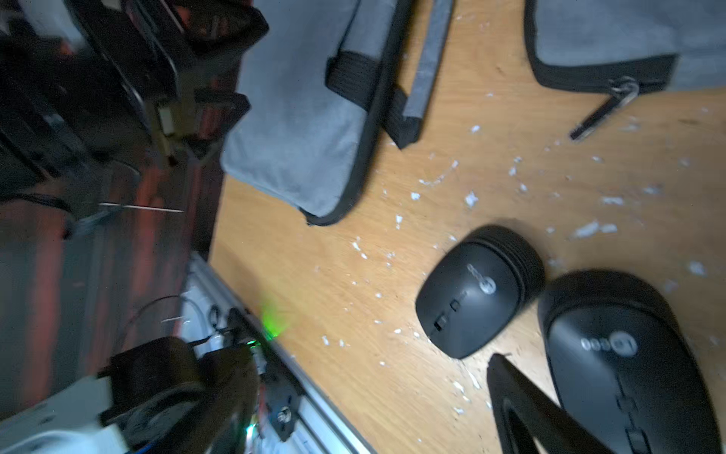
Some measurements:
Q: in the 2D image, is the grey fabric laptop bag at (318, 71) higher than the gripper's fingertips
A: Yes
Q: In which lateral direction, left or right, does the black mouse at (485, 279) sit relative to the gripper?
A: Right
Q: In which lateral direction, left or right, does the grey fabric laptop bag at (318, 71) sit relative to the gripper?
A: Left
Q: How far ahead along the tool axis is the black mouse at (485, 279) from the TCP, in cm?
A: 6.6 cm
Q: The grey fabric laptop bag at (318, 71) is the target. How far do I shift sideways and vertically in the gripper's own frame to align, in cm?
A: 4.7 cm left, 10.4 cm up
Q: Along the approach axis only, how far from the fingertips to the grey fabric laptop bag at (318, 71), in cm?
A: 24.3 cm
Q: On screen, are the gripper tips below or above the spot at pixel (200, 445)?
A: Above
